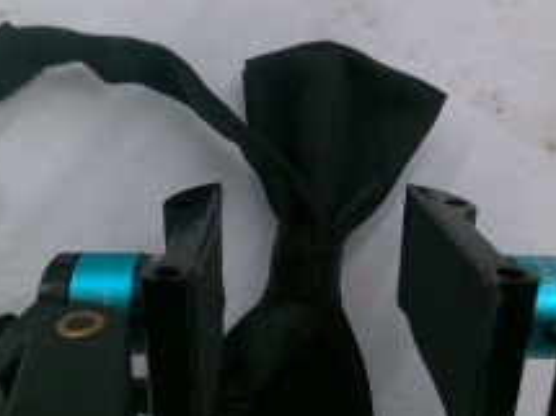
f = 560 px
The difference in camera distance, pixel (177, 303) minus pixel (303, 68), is -5 centimetres.
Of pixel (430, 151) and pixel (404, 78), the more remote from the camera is pixel (430, 151).
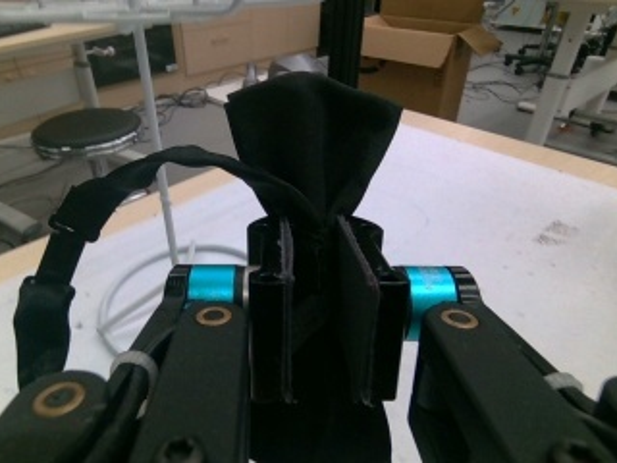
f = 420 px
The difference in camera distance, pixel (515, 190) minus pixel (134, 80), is -196 centimetres.
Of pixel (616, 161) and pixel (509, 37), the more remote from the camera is pixel (509, 37).
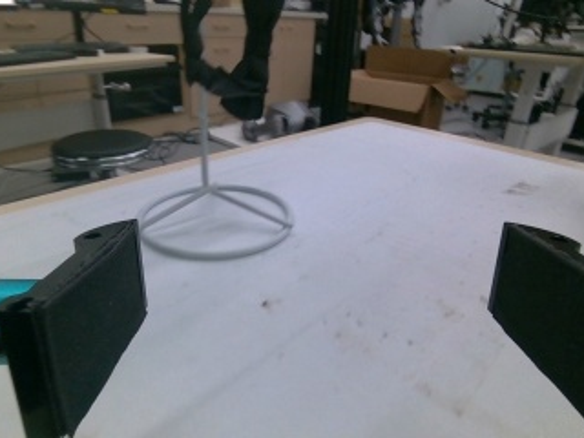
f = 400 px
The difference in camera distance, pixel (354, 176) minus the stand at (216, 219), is 12 centimetres.
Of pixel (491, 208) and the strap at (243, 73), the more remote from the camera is pixel (491, 208).
